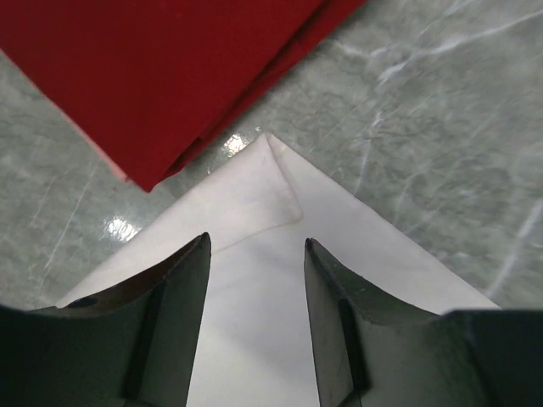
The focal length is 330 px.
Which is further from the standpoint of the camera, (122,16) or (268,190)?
(268,190)

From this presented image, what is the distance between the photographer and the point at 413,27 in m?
0.22

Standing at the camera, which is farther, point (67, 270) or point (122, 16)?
point (67, 270)

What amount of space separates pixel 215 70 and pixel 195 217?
0.10 meters

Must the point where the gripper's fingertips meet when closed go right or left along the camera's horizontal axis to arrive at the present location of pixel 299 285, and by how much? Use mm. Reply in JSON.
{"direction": "right", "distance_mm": 27}

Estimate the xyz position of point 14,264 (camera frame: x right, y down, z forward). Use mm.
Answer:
(-182, 42, 233)

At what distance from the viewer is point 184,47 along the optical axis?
0.585 feet

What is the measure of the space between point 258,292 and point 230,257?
1.24 inches

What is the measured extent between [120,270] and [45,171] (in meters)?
0.09

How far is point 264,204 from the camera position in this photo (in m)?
0.23

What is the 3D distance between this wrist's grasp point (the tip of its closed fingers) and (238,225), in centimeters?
8.1

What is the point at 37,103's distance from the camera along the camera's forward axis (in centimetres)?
22.4

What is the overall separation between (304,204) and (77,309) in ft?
0.58

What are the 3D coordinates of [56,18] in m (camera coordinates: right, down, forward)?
(-0.112, -0.098, 0.171)

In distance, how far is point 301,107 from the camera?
224mm

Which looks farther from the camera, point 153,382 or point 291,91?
point 291,91

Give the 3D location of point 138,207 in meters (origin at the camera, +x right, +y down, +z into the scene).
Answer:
(-0.091, 0.001, 0.230)

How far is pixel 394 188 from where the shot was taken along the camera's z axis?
229 millimetres

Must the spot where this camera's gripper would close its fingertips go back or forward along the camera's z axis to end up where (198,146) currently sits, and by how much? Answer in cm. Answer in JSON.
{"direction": "forward", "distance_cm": 5.2}

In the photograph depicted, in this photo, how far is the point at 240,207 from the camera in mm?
228

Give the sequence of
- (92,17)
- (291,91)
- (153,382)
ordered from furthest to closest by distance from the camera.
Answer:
(291,91)
(92,17)
(153,382)

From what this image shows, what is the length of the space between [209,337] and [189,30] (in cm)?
19.7

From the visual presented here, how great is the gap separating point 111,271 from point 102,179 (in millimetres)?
64

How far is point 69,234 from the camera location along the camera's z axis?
0.760 feet

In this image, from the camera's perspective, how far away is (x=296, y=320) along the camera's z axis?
0.773 feet

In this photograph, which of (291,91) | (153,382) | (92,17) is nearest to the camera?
(153,382)

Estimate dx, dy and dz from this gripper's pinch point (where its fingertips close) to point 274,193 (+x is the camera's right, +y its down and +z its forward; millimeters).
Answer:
(9, -26, 76)
